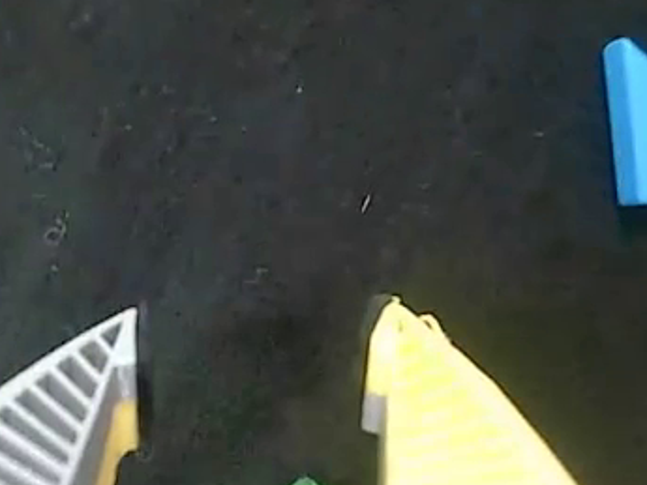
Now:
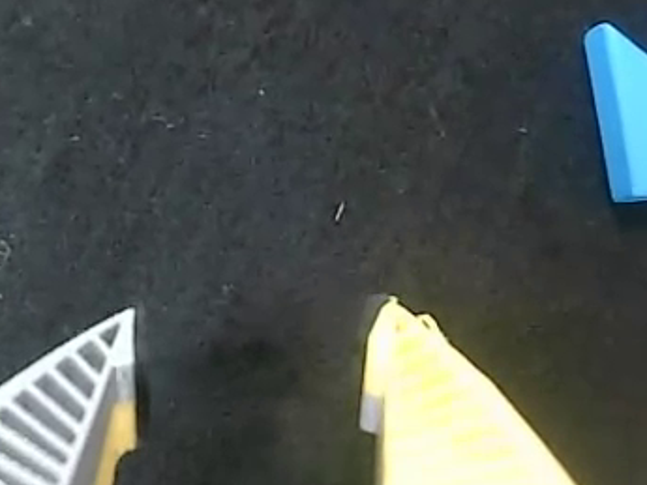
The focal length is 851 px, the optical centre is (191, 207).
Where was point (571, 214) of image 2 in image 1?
[579, 214]
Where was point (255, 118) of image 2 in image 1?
[293, 115]
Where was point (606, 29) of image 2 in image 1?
[625, 43]
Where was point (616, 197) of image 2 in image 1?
[622, 201]
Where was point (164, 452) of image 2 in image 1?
[196, 413]
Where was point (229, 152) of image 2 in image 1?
[267, 145]
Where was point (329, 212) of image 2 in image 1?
[356, 203]
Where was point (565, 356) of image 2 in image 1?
[565, 344]
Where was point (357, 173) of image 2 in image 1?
[384, 168]
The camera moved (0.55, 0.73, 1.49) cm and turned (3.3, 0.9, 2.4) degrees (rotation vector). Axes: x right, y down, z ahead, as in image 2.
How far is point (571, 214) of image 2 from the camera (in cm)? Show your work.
Match in image 1: (579, 214)
Lens distortion: small
Corrected for the turn = (579, 214) rotated by (-3.3, -0.9, -2.4) degrees = (565, 247)
Disparity in y = 247 - 214 = 33 px
Pixels from centre = 247 - 207 = 40 px
Depth = (focal length * move down - pixels from centre * move ahead) / disparity = (851 * 0.73 - 40 * 1.49) / 33 = (621.23 - 59.6) / 33 = 561.63 / 33 = 17.0 cm
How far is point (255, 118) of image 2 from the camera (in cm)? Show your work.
Match in image 1: (293, 115)
Lens distortion: small
Corrected for the turn = (293, 115) rotated by (-3.3, -0.9, -2.4) degrees = (276, 161)
Disparity in y = 161 - 118 = 43 px
Pixels from centre = 161 - 207 = -46 px
Depth = (focal length * move down - pixels from centre * move ahead) / disparity = (851 * 0.73 - (-46) * 1.49) / 43 = (621.23 - (-68.54)) / 43 = 689.77 / 43 = 16.0 cm
